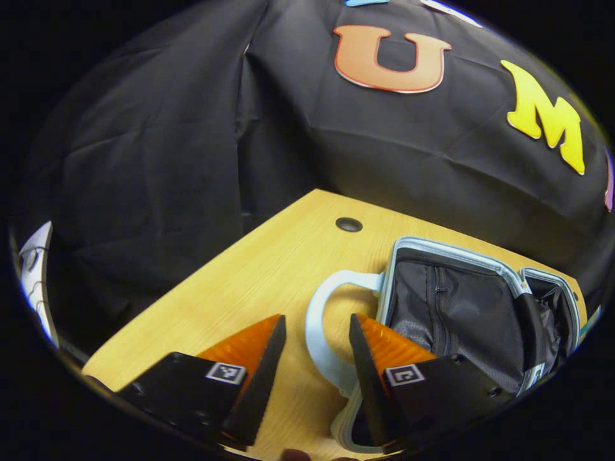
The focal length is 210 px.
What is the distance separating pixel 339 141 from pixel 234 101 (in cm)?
34.3

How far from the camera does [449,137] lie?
31.5 centimetres

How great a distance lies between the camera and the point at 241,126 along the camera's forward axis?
1.642 feet

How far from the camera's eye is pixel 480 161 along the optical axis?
0.300m

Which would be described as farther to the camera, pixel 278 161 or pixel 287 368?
pixel 278 161

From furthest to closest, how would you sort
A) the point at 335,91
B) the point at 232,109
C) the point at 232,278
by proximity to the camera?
the point at 232,109, the point at 335,91, the point at 232,278

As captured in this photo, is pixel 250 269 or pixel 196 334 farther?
pixel 250 269

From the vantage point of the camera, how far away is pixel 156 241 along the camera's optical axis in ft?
1.834

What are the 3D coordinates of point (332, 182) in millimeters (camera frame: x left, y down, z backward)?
(-62, -142, -508)

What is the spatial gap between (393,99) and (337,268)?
0.415 metres

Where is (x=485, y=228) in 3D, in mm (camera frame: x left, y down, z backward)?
(-441, -8, -362)

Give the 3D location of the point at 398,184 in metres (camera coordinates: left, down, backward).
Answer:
(-0.211, -0.126, -0.433)

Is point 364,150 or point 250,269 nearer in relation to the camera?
point 250,269

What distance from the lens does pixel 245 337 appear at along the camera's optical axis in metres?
0.105

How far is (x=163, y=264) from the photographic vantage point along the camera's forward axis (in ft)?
1.987

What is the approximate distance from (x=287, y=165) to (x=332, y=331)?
1.562 feet

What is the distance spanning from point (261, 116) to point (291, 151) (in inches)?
5.94

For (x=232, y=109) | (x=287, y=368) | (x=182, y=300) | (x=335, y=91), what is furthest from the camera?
(x=232, y=109)

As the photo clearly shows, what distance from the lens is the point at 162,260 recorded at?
0.597 metres

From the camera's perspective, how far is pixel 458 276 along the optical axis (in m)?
0.214

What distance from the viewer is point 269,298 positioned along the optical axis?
22.9 cm

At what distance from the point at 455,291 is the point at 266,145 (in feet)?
1.865

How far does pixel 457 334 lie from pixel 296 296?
0.635 feet
